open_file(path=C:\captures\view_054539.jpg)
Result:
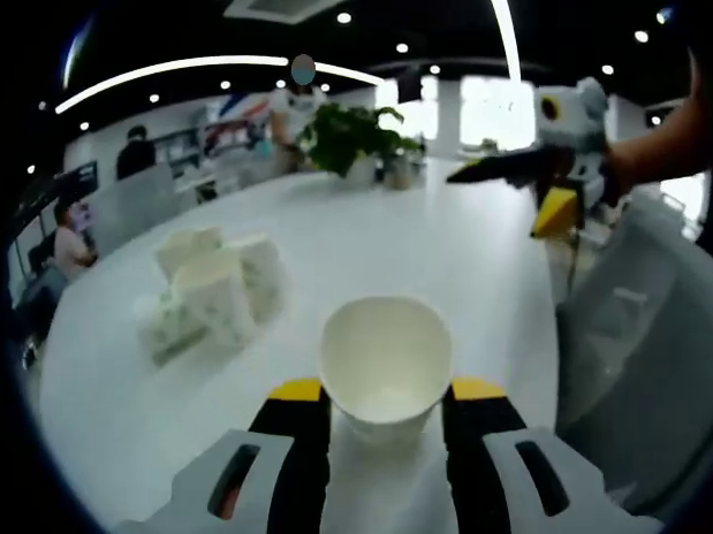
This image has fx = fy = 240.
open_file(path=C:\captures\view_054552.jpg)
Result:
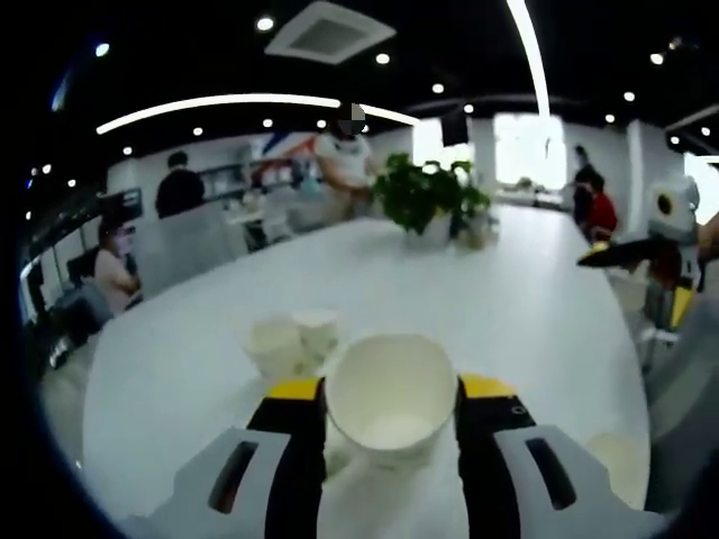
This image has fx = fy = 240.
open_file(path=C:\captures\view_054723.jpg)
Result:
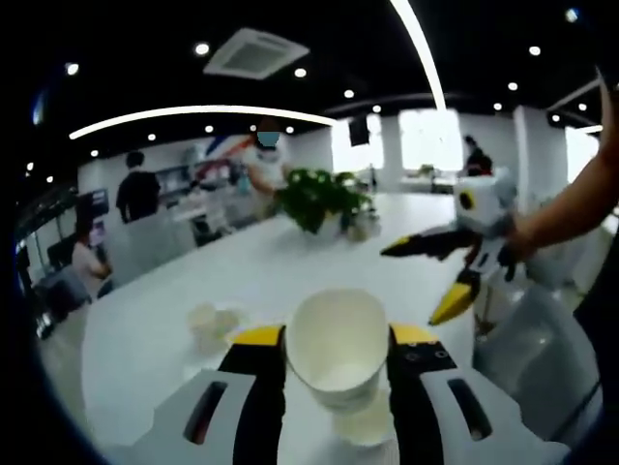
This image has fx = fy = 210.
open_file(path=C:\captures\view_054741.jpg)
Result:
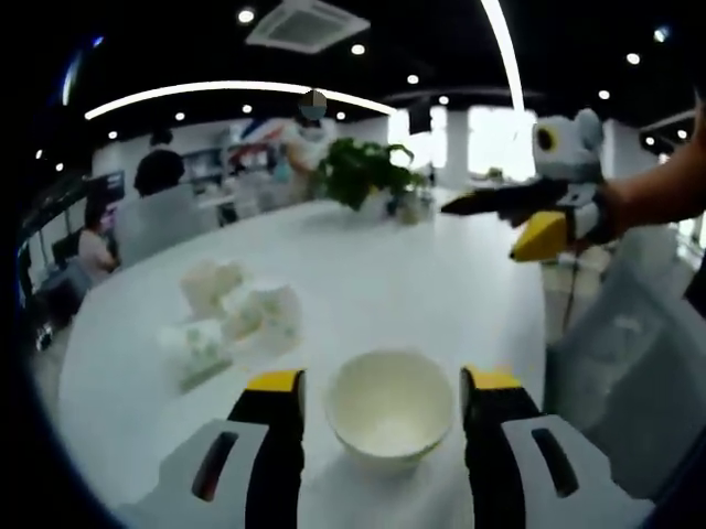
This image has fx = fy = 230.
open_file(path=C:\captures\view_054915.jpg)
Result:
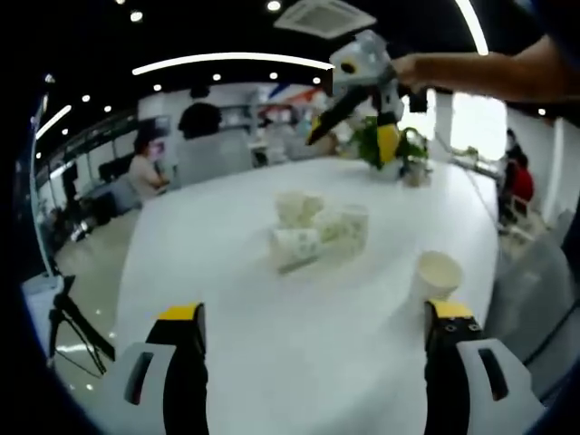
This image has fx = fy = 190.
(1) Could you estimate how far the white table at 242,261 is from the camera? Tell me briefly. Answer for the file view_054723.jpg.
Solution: The camera is 0.765 meters from the white table at 242,261.
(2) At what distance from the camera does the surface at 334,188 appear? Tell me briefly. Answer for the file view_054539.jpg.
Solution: 0.836 meters, roughly.
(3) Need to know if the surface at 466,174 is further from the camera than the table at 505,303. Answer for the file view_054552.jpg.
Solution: Yes.
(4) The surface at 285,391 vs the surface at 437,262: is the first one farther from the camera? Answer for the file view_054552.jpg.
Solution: No.
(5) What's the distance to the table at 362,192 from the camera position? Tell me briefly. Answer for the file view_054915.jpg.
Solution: Estimated at 0.714 meters.
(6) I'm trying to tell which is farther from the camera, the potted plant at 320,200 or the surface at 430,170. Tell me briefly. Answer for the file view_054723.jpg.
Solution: I think the surface at 430,170.
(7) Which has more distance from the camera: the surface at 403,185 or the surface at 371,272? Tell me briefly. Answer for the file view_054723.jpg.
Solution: Farther: the surface at 403,185
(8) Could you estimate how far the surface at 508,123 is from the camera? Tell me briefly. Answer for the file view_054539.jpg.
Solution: About 3.674 meters.
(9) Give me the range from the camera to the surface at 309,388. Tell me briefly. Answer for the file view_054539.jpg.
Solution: 0.094 meters.
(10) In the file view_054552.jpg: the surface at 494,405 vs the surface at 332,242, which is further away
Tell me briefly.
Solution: Looks like the surface at 332,242.
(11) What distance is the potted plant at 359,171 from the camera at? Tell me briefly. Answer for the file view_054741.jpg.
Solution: The potted plant at 359,171 sits about 0.675 meters away.
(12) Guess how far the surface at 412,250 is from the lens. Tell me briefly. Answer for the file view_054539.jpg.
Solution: Around 0.375 meters.
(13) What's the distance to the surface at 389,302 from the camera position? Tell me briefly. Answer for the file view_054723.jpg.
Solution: Its depth is about 0.449 meters.
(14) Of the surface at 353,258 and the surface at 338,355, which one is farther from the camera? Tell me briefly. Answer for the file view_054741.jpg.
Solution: The more distant is the surface at 353,258.
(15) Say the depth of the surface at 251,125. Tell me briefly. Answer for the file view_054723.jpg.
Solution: About 5.080 meters from the camera.
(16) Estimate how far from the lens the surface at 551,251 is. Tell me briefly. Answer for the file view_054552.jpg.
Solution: Roughly 0.664 meters from the viewpoint.
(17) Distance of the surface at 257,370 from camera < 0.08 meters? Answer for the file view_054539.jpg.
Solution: No.
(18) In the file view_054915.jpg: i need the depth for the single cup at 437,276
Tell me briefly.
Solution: Somewhere near 0.207 meters.
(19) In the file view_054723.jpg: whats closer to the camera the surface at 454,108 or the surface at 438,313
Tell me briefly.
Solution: The closer one is the surface at 438,313.
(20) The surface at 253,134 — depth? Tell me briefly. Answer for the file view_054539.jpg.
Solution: That's 4.097 meters.
